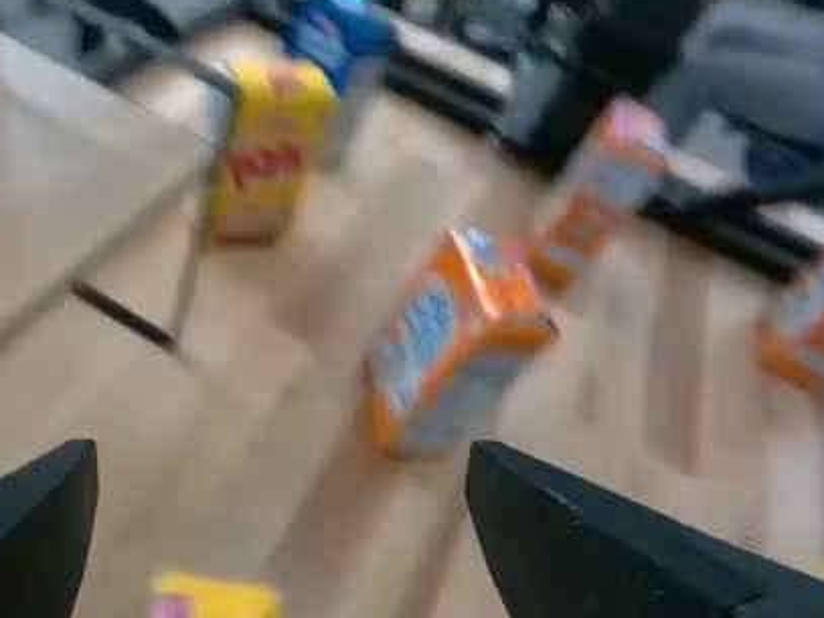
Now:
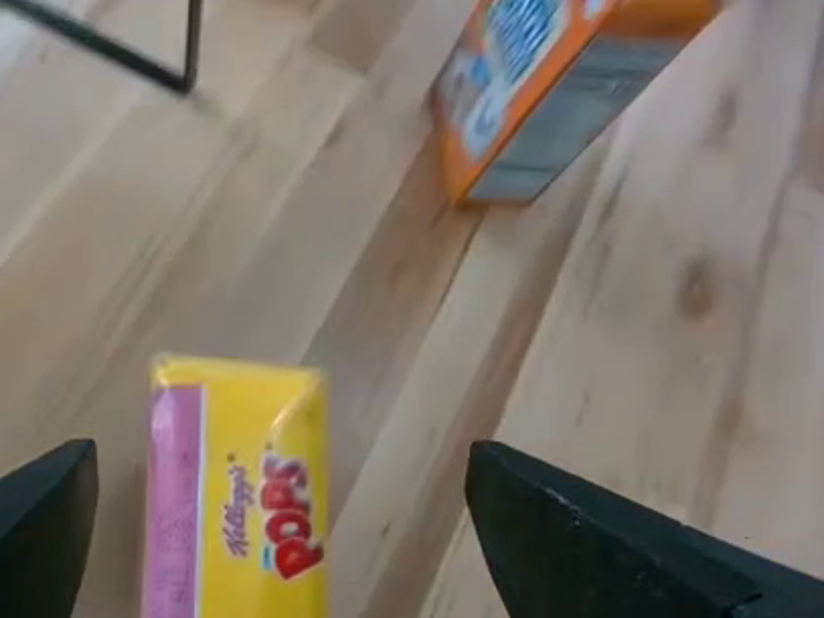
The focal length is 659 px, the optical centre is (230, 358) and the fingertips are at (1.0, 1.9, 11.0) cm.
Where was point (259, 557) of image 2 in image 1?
out of view
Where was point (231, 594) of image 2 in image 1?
out of view
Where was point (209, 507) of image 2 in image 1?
out of view
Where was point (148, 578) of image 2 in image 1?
out of view
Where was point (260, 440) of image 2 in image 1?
out of view
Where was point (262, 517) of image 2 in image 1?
out of view
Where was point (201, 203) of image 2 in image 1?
[179, 439]
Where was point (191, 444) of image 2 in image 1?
out of view
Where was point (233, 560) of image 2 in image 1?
out of view
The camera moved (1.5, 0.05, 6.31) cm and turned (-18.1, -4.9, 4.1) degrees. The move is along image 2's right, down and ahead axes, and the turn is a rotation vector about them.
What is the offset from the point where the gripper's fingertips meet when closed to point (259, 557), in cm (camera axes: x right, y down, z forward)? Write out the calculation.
Same point in image 1: out of view, so can't triangulate
Depth by eye ≈ 13.2 cm
Right of the camera = (x − centre x) × depth / focal length = (259 − 230) × 13.2 / 659 = 0.6 cm
Down from the camera = (y − centre y) × depth / focal length = (557 − 358) × 13.2 / 659 = 4.0 cm
Offset = (right, down, depth) − fingertips = (0.6, 4.0, 13.2) − (1.0, 1.9, 11.0) = (-0.4, 2.1, 2.2) cm
Between the fingers? no
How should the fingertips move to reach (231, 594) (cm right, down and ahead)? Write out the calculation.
Same point in image 1: out of view, so can't triangulate
Depth by eye ≈ 12.9 cm
Right of the camera = (x − centre x) × depth / focal length = (231 − 230) × 12.9 / 659 = 0.0 cm
Down from the camera = (y − centre y) × depth / focal length = (594 − 358) × 12.9 / 659 = 4.6 cm
Offset = (right, down, depth) − fingertips = (0.0, 4.6, 12.9) − (1.0, 1.9, 11.0) = (-1.0, 2.7, 1.9) cm
Between the fingers? no
